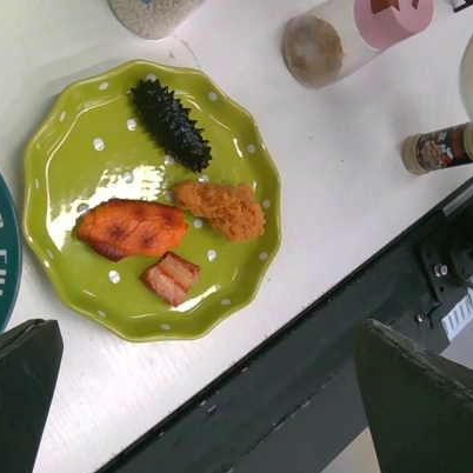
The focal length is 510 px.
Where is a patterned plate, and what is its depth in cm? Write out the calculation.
Location: (97, 160)
Edges: (152, 64), (152, 339)
Size in the image = 339 - 64 = 275 px
True size: about 19.0 cm
Depth = focal length * true size / size in the image = 510 * 19.0 / 275 = 35.2 cm
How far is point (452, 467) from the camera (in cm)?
8.9
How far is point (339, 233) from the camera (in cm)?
46.4
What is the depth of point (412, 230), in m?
0.515
